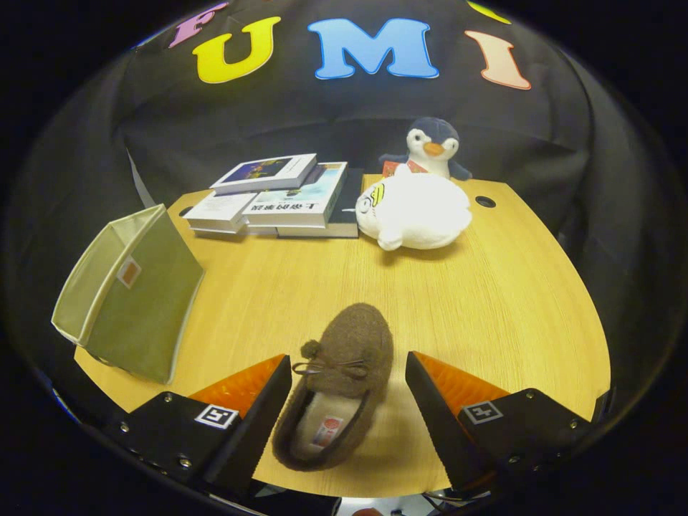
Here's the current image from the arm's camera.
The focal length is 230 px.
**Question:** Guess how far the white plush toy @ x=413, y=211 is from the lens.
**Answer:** 13.3 inches

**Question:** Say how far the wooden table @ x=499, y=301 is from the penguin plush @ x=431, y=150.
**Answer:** 12.4 inches

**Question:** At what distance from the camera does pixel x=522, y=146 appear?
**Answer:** 18.9 inches

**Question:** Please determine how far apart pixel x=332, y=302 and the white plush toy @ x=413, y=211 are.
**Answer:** 7.6 inches

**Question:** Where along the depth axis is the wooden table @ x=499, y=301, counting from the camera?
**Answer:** 11.3 inches

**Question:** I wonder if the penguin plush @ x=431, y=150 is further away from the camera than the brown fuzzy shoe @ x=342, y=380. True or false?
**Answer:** True

